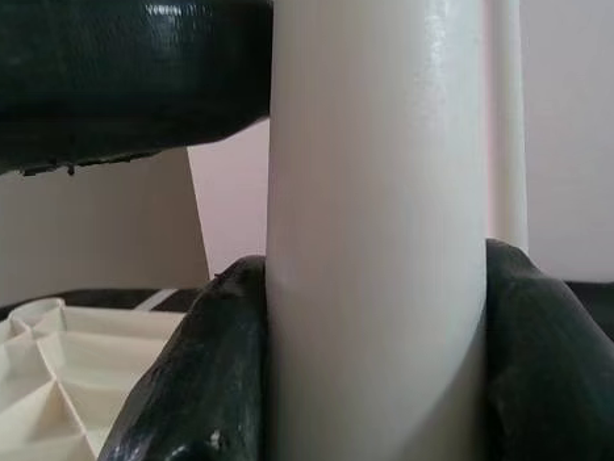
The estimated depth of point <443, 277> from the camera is 6.5cm.
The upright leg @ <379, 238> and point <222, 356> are 2.4cm apart.
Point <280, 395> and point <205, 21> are 5.2cm apart.
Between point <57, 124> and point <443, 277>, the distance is 5.1cm.
